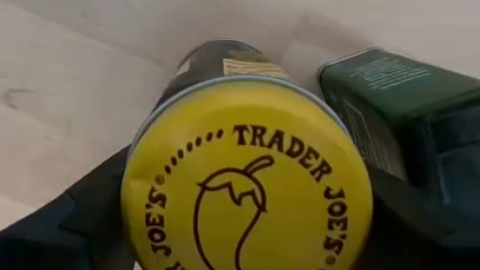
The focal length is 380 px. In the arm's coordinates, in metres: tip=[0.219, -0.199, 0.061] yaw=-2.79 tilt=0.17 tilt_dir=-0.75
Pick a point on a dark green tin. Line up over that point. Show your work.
Dark green tin: pixel (432, 120)
Spot straight below the gripper: (235, 158)
Offset right in the image ≈ 0.048 m
Offset up in the image ≈ 0.015 m
Image right, in the arm's axes = (cos(yaw), sin(yaw)) = (cos(-2.79), sin(-2.79)) = (-0.939, -0.344)
Image up, in the arm's axes = (-sin(yaw), cos(yaw)) = (0.344, -0.939)
Move = offset right × image right + offset up × image up = 0.048 × (-0.939, -0.344) + 0.015 × (0.344, -0.939) = (-0.040, -0.031) m
Goal = tip + move = (0.219, -0.199) + (-0.040, -0.031) = (0.179, -0.230) m
Distance to move = √((-0.040)² + (-0.031)²) = 0.051 m
Lined up before the move (within 0.02 m)? 0.051 ≥ 0.02, so no
